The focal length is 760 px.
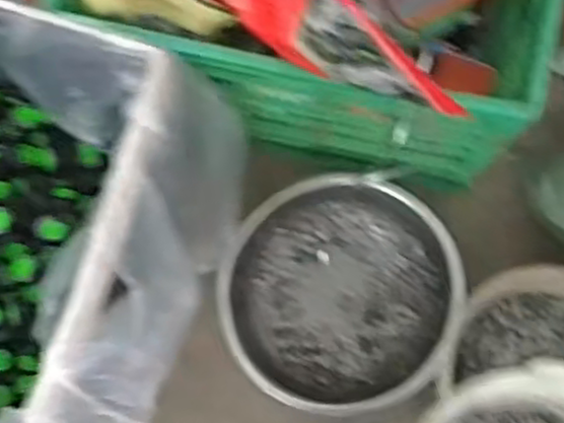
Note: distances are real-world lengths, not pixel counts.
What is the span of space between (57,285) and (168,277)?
13.6cm

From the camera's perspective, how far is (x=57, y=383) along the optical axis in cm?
86.9

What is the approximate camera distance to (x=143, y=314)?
2.983 ft

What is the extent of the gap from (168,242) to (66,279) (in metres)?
0.13

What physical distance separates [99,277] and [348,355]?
0.46 metres

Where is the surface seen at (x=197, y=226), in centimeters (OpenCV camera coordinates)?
(-12.4, 2.3, 111.4)

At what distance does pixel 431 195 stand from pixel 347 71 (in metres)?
0.49

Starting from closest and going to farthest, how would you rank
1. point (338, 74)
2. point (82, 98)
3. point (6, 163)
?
point (338, 74) → point (82, 98) → point (6, 163)

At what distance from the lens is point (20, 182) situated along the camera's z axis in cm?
118.5

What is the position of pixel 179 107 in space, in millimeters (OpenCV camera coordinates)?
(-125, -126, 932)

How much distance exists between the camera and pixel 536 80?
3.074ft

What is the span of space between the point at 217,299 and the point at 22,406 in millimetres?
375

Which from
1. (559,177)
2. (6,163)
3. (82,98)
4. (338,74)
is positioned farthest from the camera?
(6,163)

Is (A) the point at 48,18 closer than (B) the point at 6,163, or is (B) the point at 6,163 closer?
(A) the point at 48,18

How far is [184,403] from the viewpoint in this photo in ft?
3.87

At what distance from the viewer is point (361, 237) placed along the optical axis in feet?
4.15

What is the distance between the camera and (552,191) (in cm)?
113.2

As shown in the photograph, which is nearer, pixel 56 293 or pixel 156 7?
pixel 56 293

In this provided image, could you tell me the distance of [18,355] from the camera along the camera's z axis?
109.3 cm

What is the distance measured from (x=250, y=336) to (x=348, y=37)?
1.838 ft

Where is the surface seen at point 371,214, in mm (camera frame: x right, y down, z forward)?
(147, 6, 1260)

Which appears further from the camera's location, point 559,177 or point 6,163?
point 6,163

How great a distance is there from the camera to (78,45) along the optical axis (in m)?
0.94
